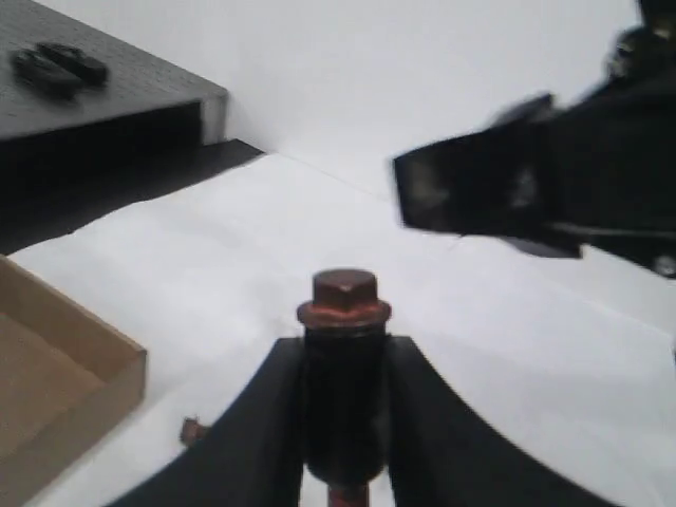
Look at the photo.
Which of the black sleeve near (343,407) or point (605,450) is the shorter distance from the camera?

the black sleeve near (343,407)

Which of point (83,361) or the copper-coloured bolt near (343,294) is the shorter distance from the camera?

the copper-coloured bolt near (343,294)

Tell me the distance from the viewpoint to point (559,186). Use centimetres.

~11.6 centimetres

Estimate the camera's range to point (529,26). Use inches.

~23.2 inches

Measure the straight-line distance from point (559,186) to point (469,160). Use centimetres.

~2.0 centimetres

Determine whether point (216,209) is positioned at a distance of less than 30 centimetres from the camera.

no

